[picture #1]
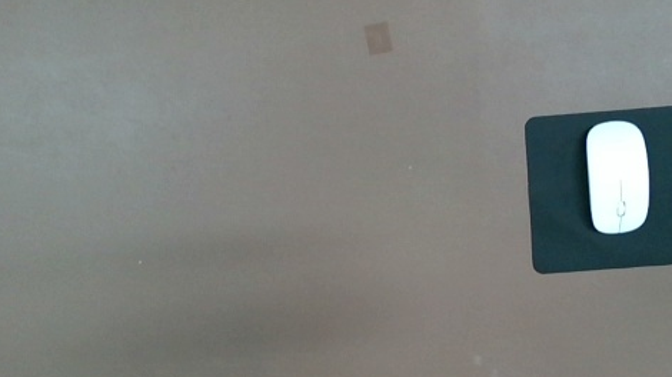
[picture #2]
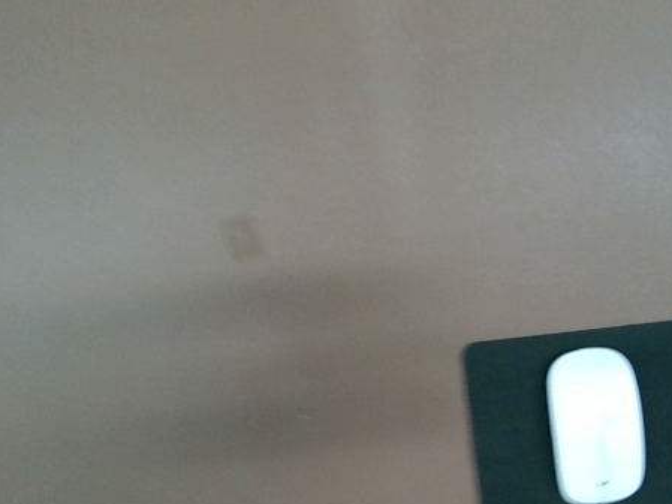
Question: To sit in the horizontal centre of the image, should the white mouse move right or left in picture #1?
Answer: left

